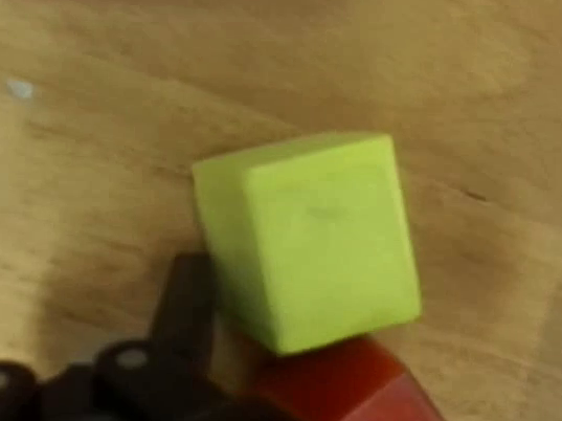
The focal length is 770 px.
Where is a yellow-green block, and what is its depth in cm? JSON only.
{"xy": [301, 211], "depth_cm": 13.2}
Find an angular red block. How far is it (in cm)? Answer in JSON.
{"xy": [343, 385], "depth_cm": 14.4}
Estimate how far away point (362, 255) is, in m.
0.135
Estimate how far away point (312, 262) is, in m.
0.133
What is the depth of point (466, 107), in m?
0.165
